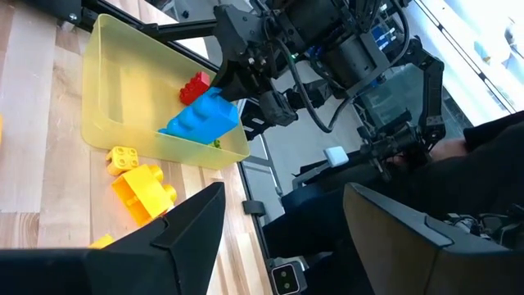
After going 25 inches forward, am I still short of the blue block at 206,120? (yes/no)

No

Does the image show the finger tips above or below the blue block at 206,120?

Below

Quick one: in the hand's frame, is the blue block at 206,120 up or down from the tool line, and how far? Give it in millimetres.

Down by 29 millimetres

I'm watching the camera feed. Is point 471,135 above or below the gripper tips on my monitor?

Above

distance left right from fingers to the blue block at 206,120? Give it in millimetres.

Left by 88 millimetres

